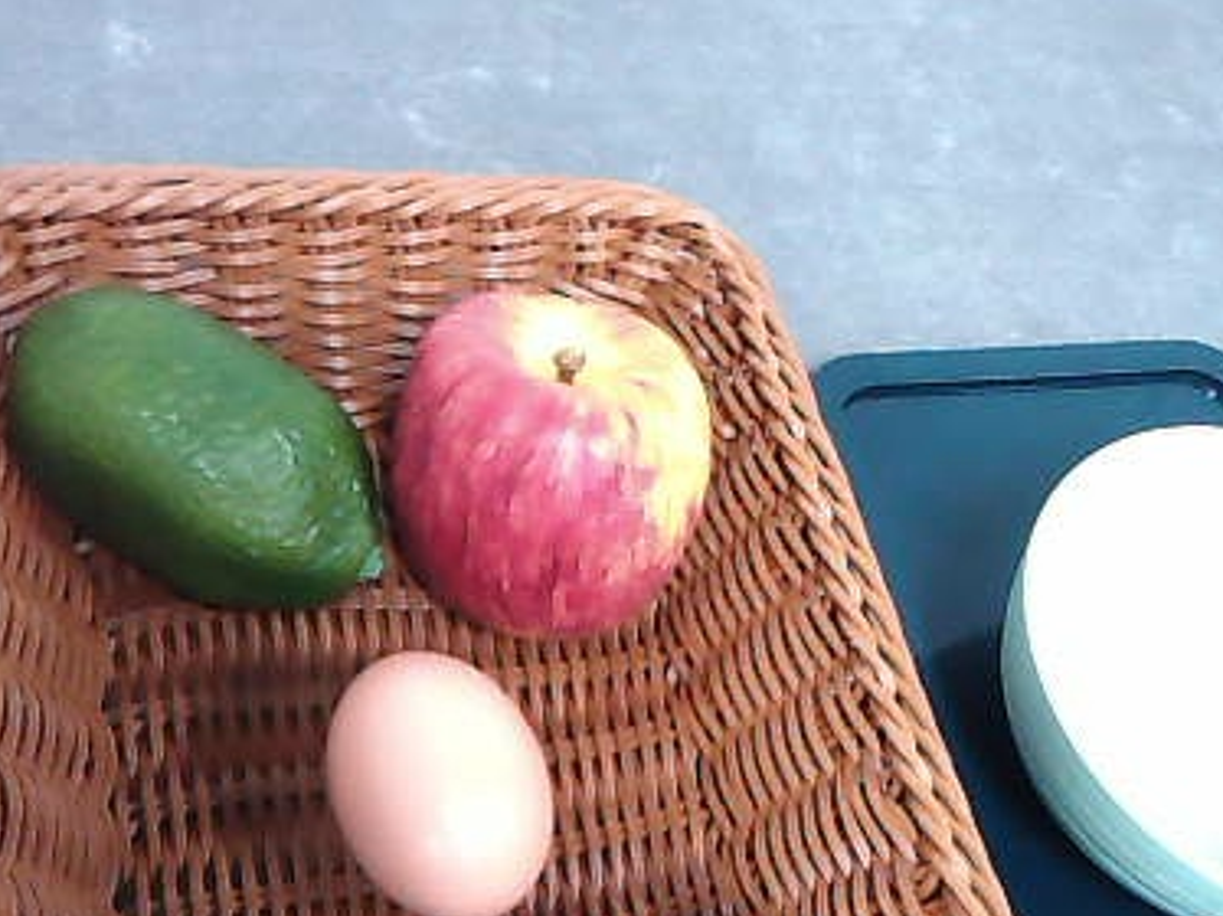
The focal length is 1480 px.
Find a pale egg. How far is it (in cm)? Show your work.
Location: (443, 796)
Opposite edges: (328, 788), (551, 788)
Span in the image = 551 − 328 = 223 px
True span ≈ 4.5 cm
Depth = focal length × true span ÷ span in the image = 1480 × 4.5 ÷ 223 = 29.9 cm
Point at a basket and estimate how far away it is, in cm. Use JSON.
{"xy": [129, 901], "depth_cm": 30.5}
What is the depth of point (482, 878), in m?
0.29
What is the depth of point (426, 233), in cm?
35.3
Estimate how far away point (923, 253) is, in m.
0.49
